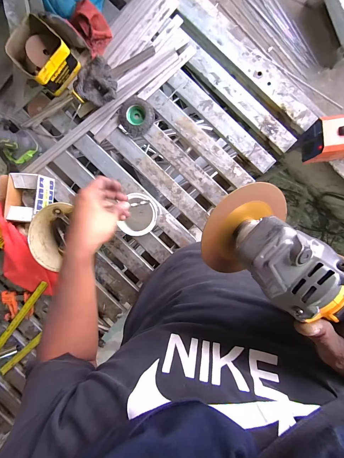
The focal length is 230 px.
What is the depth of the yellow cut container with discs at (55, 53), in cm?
60.1
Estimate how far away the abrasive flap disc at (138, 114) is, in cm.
63.5
